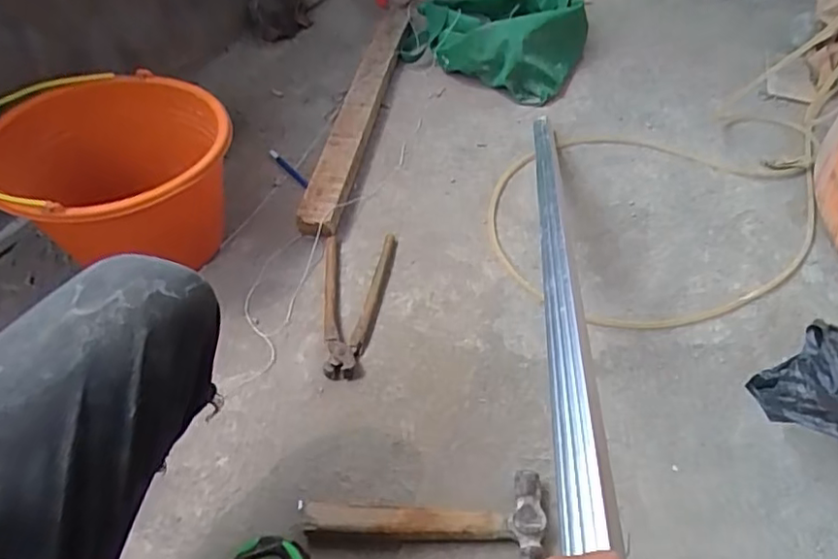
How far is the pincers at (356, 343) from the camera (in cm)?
86.9
